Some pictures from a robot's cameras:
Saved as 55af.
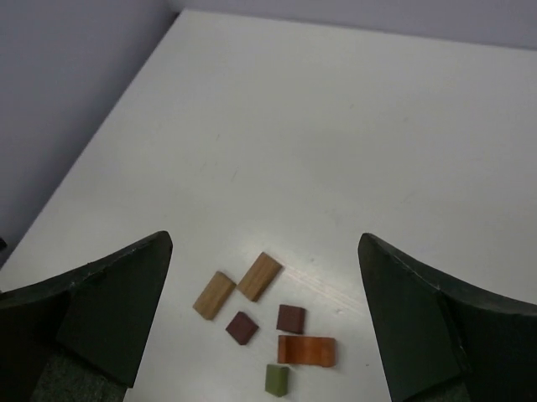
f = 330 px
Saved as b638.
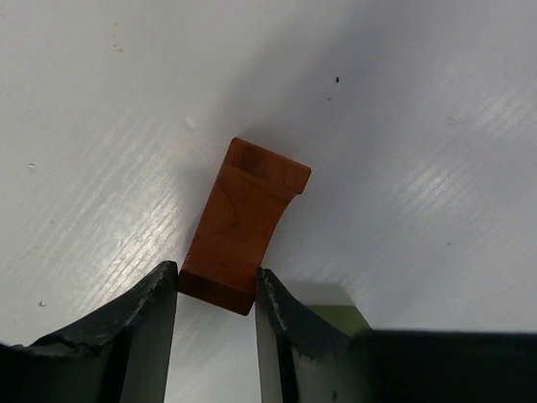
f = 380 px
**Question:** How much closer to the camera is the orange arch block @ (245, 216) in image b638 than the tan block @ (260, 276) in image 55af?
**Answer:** 10.9 inches

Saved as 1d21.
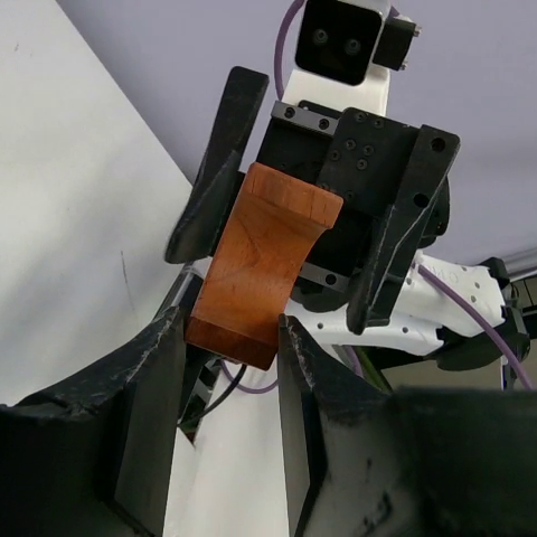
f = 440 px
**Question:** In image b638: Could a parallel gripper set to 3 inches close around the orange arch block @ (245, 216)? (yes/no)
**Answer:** yes

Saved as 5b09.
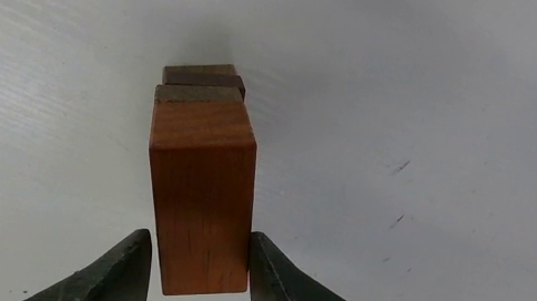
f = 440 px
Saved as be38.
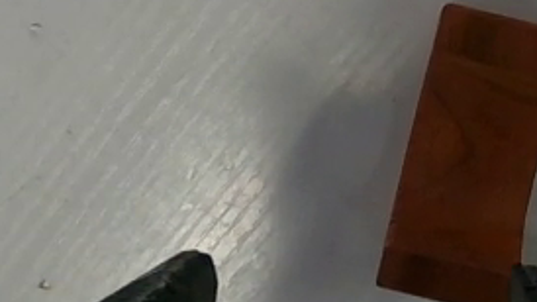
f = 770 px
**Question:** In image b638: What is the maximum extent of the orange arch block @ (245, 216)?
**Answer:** 2.5 inches

